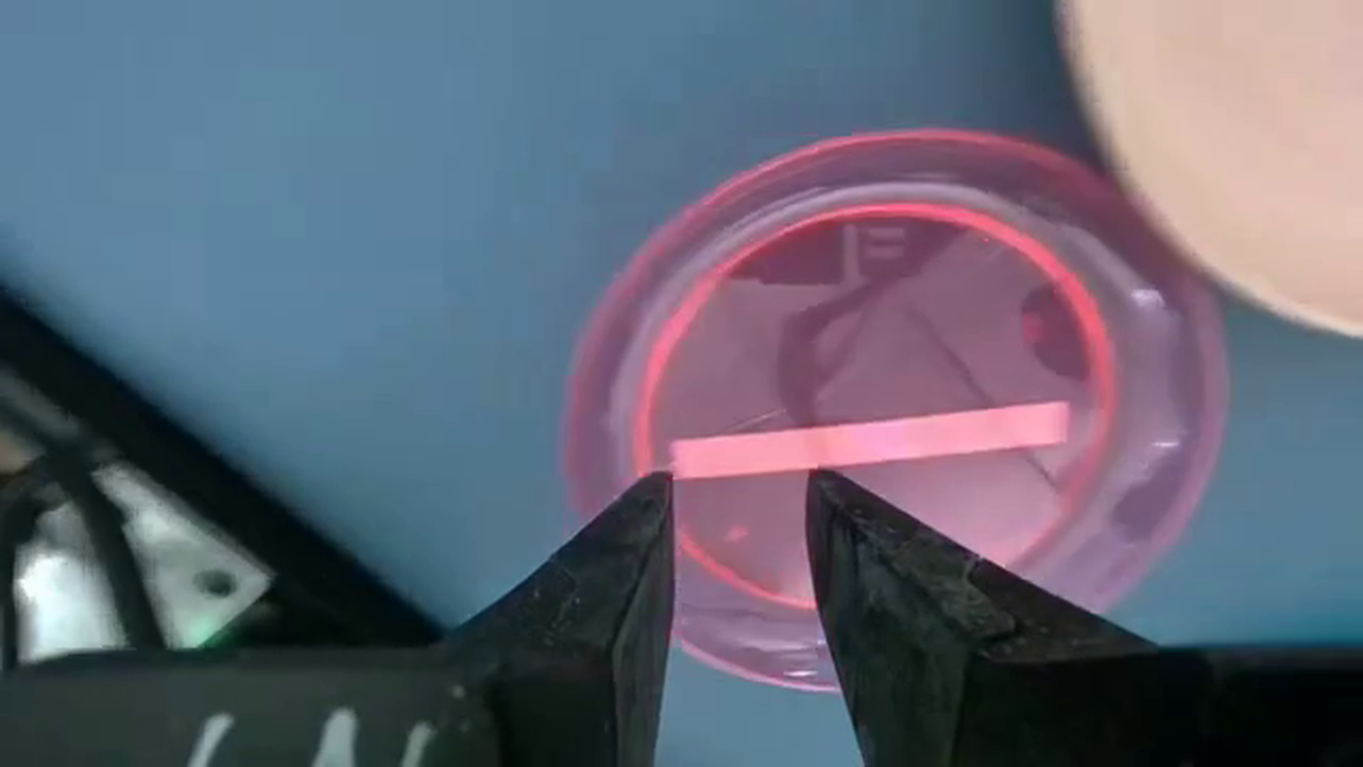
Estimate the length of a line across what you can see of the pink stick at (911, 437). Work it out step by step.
Actual size ~ 10.4 cm
Edge pixels: (669, 462), (1067, 422)
Size in pixels = sqrt((1067 - 669)**2 + (462 - 422)**2) = 400 px
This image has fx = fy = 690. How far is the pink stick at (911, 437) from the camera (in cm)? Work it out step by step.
Depth = focal length * actual size / size in pixels = 690 * 10.4 / 400 = 17.9 cm
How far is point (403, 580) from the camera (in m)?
0.20
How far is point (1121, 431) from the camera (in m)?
0.18
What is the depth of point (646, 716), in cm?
8.0
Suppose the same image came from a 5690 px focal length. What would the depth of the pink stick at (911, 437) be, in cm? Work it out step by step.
Depth = focal length * actual size / size in pixels = 5690 * 10.4 / 400 = 147.9 cm
